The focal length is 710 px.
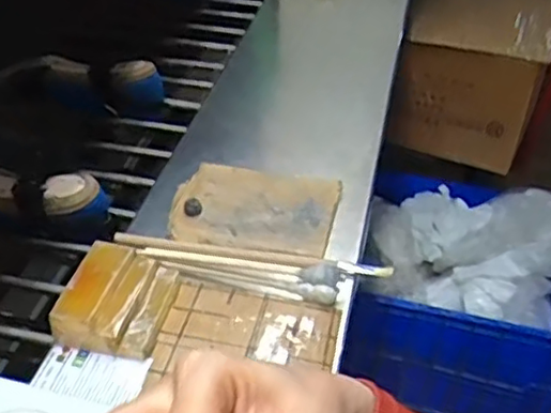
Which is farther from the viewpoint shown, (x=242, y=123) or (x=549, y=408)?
(x=549, y=408)

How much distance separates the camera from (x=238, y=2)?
1340 millimetres

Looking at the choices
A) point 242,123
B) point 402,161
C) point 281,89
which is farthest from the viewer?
point 402,161

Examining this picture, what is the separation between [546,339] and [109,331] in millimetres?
956

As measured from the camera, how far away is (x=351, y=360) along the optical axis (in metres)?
1.45

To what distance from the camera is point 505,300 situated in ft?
4.40

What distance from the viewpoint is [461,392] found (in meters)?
1.43

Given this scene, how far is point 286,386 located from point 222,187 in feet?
1.69

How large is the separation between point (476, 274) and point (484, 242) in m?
0.08

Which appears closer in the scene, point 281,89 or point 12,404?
point 12,404

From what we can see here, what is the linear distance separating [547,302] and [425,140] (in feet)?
1.38

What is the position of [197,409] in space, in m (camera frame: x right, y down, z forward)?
(-0.027, 0.070, 0.242)

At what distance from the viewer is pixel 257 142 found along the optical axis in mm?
927

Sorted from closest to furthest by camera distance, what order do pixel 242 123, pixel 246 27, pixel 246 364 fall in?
pixel 246 364
pixel 242 123
pixel 246 27

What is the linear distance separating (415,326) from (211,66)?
2.058 ft

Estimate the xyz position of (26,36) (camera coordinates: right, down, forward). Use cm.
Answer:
(-52.3, -35.6, 147.0)

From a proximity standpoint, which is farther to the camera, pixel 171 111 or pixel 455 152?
pixel 455 152

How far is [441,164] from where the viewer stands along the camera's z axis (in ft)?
5.24

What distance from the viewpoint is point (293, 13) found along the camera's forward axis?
1257 mm

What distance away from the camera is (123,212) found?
811 mm

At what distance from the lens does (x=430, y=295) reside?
1377 mm

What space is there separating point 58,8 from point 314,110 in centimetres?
65.5

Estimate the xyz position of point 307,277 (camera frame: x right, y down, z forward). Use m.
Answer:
(0.030, 0.066, 0.659)
